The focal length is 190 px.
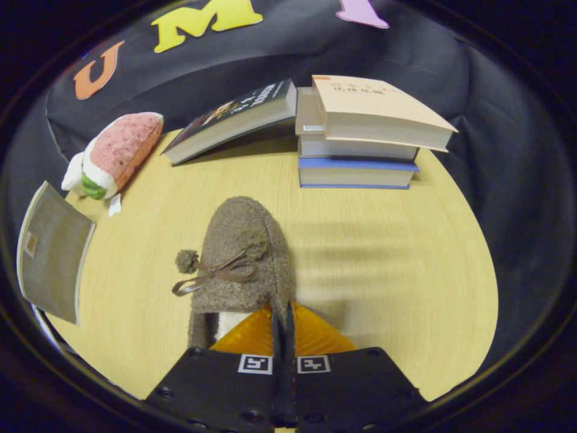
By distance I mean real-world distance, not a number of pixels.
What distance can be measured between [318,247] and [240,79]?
1.854ft

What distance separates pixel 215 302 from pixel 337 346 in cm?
9.8

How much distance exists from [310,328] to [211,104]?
661 millimetres

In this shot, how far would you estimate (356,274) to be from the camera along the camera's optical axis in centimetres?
18.4

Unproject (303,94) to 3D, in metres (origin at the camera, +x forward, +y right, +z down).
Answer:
(0.301, 0.029, -0.270)

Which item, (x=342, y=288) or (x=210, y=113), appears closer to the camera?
(x=342, y=288)

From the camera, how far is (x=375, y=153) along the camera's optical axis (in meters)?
0.22

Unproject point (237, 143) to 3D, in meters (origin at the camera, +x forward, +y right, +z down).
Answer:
(0.359, -0.103, -0.171)

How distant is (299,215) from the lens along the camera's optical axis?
0.24m

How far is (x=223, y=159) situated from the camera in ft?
1.08

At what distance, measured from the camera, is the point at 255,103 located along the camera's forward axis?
0.24 metres

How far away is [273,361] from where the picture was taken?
0.06 m

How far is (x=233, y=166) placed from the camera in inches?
12.28

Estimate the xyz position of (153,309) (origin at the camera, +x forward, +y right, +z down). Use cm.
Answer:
(16.2, -16.3, 12.7)

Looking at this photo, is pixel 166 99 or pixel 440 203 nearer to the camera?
pixel 440 203

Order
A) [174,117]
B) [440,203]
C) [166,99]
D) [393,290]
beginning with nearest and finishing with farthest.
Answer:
1. [393,290]
2. [440,203]
3. [166,99]
4. [174,117]

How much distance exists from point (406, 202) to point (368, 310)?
17.9 cm

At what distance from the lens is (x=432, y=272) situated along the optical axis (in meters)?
0.17

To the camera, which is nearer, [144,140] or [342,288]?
[342,288]

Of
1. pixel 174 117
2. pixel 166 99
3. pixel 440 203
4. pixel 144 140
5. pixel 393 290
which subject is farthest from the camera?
pixel 174 117

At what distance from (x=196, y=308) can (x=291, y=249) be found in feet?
0.40

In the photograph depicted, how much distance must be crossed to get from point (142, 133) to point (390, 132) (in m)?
0.51

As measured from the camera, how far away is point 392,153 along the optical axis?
0.694 feet
